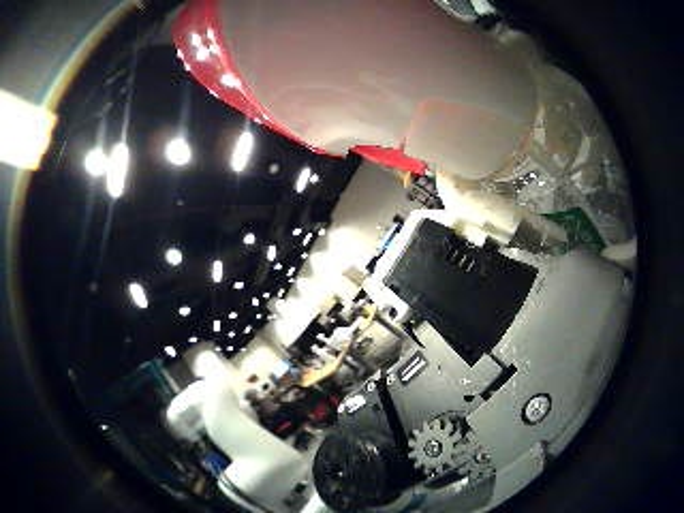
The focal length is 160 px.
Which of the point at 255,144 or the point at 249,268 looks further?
the point at 249,268

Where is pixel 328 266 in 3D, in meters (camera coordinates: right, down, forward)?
(-0.466, 0.532, 6.586)

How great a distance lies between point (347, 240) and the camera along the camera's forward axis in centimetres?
629.9

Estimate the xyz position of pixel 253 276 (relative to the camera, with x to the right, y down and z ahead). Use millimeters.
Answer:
(-2799, 771, 4868)

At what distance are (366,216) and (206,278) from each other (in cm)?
547.6

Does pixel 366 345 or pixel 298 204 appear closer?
pixel 366 345

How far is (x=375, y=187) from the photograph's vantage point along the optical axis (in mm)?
5806

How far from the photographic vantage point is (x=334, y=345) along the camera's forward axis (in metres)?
1.57

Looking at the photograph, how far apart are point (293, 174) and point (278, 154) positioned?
73.5 centimetres

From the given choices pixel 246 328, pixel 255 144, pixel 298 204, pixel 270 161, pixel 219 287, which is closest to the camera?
pixel 255 144

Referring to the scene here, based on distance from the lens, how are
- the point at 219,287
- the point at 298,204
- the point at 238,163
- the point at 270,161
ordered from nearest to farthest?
the point at 238,163 → the point at 270,161 → the point at 219,287 → the point at 298,204

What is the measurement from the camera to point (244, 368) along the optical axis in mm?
5213

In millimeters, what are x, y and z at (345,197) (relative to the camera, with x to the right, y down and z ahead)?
(229, -2252, 6393)

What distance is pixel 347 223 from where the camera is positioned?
6.33 metres

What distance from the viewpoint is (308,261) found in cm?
697.1

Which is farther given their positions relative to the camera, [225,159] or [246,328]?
[246,328]

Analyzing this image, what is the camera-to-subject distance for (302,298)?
6887 millimetres

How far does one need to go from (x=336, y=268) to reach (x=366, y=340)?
135.58 inches

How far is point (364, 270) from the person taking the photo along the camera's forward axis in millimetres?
5847

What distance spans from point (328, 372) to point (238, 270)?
4.08m

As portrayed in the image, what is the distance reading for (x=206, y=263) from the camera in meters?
3.11

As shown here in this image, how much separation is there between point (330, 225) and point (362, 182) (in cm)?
215.9

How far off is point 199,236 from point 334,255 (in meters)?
4.69
